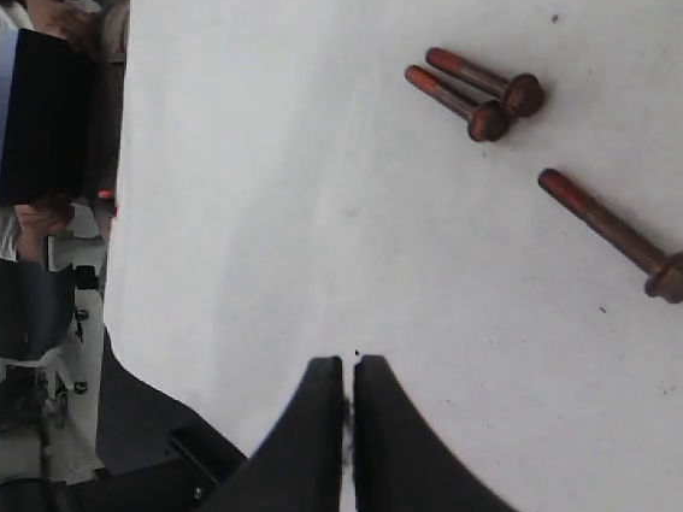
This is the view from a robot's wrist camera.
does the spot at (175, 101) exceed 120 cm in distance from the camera no
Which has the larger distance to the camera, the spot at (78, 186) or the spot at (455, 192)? The spot at (78, 186), by depth.
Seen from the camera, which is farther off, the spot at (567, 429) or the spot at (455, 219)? The spot at (455, 219) lies farther out.
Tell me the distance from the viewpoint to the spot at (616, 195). I'd say 23.0 cm.
